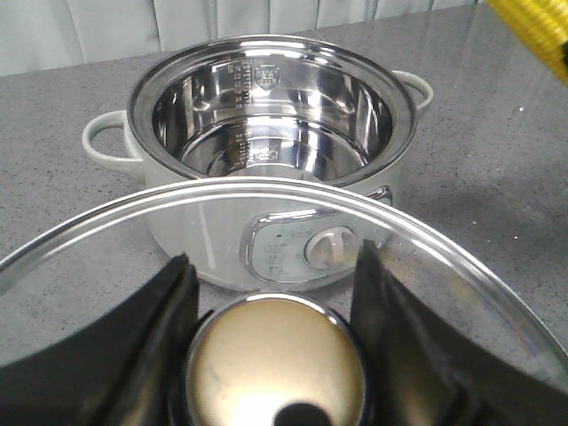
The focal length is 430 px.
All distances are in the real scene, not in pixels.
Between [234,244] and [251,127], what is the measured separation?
195 millimetres

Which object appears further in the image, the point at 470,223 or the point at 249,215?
the point at 470,223

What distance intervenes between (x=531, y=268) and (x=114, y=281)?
1.257 ft

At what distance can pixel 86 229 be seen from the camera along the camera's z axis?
0.16 metres

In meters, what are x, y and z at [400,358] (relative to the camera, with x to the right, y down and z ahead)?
(0.024, 0.034, 0.089)

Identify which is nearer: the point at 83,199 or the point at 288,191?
the point at 288,191

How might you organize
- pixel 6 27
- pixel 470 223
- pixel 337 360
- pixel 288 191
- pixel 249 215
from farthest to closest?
pixel 6 27 > pixel 470 223 > pixel 249 215 > pixel 288 191 > pixel 337 360

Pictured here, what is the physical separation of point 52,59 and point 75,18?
0.238ft

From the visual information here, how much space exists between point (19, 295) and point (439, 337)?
390 millimetres

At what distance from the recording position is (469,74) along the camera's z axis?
2.274ft

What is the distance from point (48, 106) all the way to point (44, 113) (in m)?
0.01

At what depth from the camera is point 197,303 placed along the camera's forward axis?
121 mm

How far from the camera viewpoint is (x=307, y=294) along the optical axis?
1.259 ft

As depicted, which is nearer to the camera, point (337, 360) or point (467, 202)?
point (337, 360)

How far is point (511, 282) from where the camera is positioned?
40.1 cm

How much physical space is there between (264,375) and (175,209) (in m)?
0.24

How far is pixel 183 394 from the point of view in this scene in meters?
0.09

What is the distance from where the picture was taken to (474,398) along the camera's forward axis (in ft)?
0.21

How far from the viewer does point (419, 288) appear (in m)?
0.39

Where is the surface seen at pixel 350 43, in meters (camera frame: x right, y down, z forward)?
(0.114, -0.260, 0.760)

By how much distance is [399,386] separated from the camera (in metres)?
0.09

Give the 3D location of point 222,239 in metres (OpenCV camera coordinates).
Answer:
(-0.045, 0.033, 0.315)

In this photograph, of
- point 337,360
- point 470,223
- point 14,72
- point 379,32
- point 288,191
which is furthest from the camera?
point 379,32
